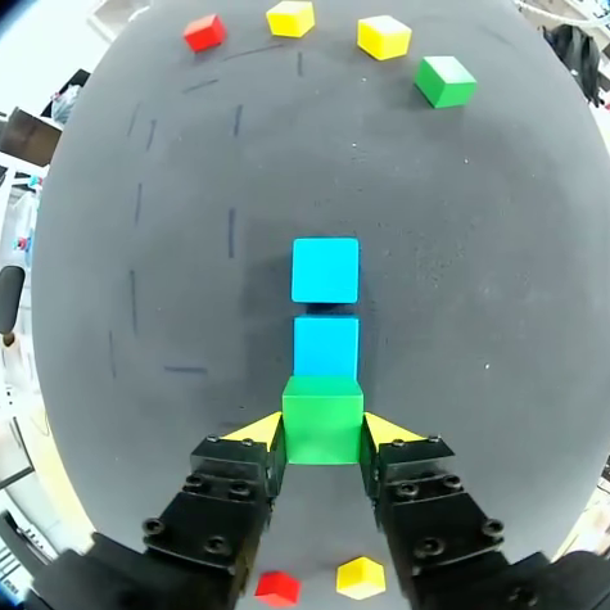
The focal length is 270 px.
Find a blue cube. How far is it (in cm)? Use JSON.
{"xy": [325, 262], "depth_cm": 12.1}
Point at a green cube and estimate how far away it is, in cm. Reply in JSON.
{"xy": [322, 407], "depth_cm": 9.5}
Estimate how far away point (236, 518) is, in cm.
5.1
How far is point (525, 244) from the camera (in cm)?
13.9
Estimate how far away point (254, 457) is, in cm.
7.0
